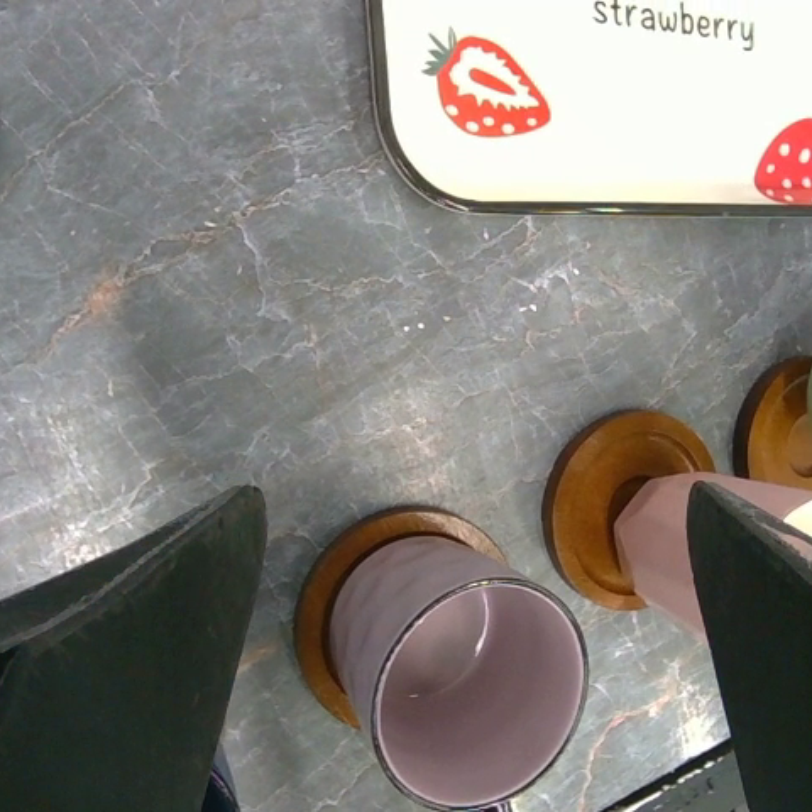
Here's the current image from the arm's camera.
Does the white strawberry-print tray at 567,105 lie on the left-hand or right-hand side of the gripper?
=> right
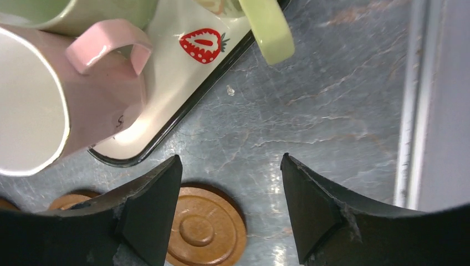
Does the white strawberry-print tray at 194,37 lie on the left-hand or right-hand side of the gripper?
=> left
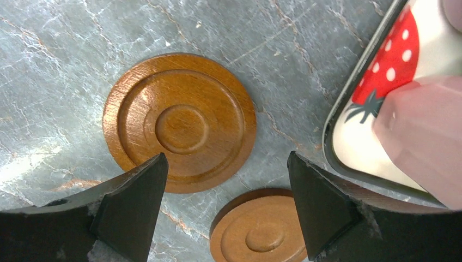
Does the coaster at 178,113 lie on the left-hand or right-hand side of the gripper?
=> left
